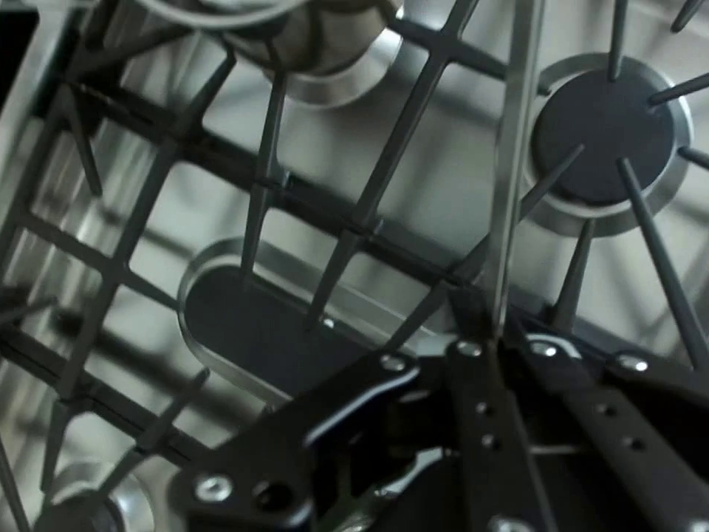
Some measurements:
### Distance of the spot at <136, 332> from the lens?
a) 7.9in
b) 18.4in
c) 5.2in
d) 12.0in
b

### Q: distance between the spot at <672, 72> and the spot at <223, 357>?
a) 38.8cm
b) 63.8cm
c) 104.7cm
a

